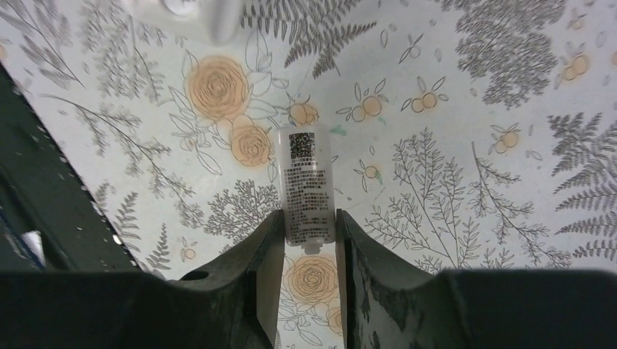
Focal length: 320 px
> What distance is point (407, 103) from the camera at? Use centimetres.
20.1 cm
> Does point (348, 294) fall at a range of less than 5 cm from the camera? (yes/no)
no
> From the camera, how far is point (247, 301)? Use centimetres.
6.4 cm
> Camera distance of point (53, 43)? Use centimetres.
19.3 cm
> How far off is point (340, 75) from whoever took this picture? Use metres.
0.197 m
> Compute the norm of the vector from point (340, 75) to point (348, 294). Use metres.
0.144 m
